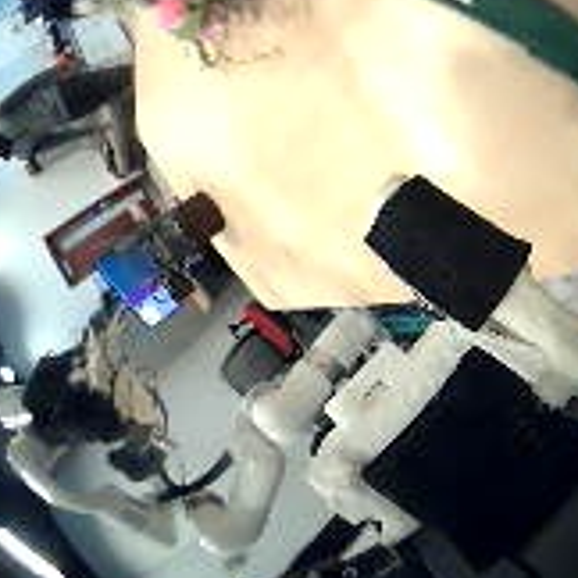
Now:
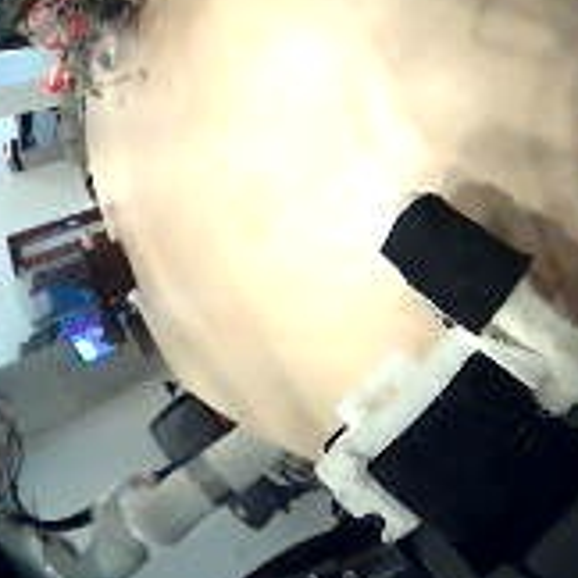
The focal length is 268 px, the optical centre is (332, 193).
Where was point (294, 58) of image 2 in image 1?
[432, 56]
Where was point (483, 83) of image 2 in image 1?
[507, 72]
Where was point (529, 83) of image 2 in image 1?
[521, 73]
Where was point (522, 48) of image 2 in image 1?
[519, 62]
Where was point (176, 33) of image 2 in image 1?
[327, 28]
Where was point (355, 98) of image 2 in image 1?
[462, 75]
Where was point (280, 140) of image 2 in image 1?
[424, 91]
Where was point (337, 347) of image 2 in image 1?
[451, 184]
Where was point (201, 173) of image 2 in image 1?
[359, 110]
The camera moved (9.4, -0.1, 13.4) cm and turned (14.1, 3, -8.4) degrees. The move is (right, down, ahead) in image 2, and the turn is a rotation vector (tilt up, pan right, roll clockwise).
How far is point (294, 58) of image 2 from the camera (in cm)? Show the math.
In image 1: (432, 56)
Lens distortion: too large to triangulate
Depth by eye: about 8.5 cm
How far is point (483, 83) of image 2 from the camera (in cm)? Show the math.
In image 1: (507, 72)
Lens distortion: too large to triangulate
Depth by eye: about 5.4 cm
